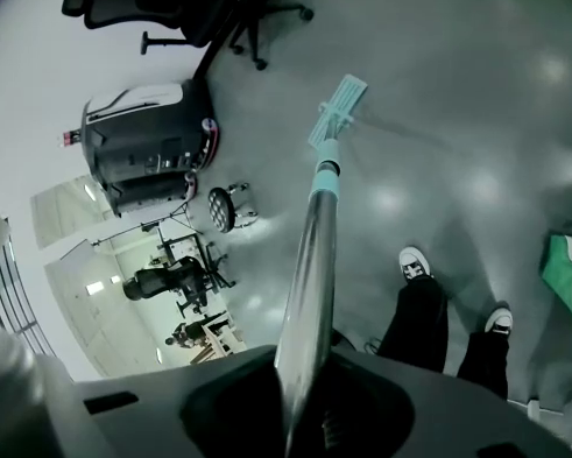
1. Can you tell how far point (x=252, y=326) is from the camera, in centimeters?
approximately 224.1 centimeters
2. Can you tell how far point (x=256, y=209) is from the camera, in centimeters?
approximately 129.8 centimeters
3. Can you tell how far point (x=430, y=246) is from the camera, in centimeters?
approximately 55.2 centimeters
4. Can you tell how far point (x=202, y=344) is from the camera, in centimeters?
approximately 329.2 centimeters
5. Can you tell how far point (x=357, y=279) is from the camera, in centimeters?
approximately 83.6 centimeters
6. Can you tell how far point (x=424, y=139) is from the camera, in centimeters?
approximately 49.2 centimeters
